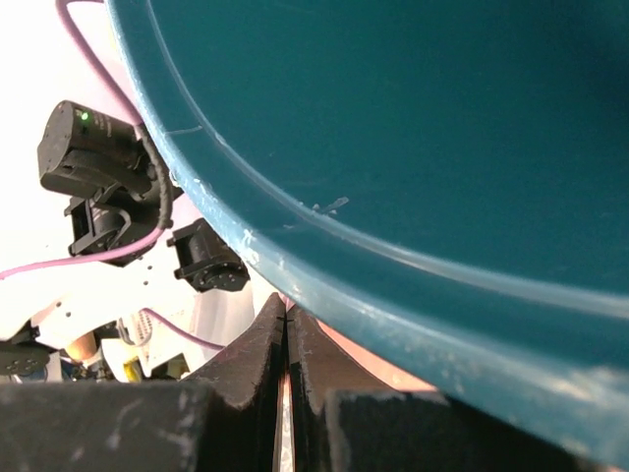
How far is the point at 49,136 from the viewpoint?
0.315 meters

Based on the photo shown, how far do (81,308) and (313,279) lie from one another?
502mm

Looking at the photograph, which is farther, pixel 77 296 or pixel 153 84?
pixel 77 296

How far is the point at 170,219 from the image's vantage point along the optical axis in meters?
0.385

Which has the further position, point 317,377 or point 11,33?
point 11,33

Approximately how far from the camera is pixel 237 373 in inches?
3.04

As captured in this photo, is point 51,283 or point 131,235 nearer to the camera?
point 131,235

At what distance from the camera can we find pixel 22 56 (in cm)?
56.8

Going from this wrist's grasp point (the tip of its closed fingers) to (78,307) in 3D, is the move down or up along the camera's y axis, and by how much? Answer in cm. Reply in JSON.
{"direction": "down", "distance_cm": 6.1}

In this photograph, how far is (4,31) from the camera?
543 millimetres

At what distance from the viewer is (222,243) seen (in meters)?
0.527

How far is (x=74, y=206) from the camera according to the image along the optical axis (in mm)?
403

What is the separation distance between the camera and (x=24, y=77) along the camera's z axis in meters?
0.584

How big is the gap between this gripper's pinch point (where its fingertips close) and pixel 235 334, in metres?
0.711

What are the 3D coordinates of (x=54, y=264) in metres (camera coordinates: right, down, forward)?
(-0.253, 0.027, 0.400)

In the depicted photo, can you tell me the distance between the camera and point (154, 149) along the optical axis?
0.350m

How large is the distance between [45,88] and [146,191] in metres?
0.391

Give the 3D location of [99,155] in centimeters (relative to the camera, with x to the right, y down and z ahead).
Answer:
(-16.5, -6.1, 31.9)

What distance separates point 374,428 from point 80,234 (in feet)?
1.411

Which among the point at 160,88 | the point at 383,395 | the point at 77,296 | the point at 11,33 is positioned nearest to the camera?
the point at 383,395

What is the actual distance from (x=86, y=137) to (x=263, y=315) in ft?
0.876

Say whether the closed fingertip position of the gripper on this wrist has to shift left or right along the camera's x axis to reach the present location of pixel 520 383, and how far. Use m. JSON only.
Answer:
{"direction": "right", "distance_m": 0.033}

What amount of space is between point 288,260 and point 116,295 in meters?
0.484

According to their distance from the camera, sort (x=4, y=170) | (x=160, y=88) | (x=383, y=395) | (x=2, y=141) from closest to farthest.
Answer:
(x=383, y=395) < (x=160, y=88) < (x=2, y=141) < (x=4, y=170)

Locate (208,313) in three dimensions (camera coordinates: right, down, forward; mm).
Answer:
(-232, 169, 919)

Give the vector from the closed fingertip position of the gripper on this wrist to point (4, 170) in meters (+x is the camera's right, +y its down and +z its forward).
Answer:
(-0.531, -0.135, 0.564)

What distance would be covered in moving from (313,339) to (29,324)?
1.652 feet
